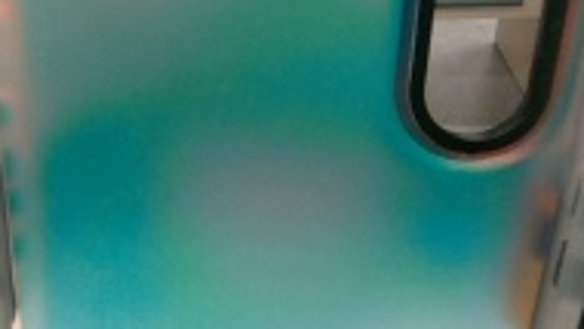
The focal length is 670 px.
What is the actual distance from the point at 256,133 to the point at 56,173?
2.4cm

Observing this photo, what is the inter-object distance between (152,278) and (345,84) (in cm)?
3.4

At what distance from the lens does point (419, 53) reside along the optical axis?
7.5 cm

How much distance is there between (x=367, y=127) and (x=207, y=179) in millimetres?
20

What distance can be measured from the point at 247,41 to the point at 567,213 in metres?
0.04

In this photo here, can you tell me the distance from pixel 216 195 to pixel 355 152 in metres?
0.02

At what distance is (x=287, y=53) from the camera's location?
2.93 inches

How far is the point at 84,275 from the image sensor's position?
0.08 meters

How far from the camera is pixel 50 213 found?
0.257ft

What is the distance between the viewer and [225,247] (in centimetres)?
8.3

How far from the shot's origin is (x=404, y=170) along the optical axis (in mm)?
81

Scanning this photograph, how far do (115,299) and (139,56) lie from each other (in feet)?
0.10

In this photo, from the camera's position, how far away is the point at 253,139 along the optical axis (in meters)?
0.08

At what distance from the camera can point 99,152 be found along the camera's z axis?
0.08 meters

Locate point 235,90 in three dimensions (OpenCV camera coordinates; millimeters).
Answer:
(-7, -8, 75)

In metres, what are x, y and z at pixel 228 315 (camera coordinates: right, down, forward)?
(-0.008, 0.020, 0.086)

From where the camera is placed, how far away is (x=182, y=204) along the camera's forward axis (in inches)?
3.15

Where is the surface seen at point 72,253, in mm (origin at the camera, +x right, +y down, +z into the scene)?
(-27, 11, 81)
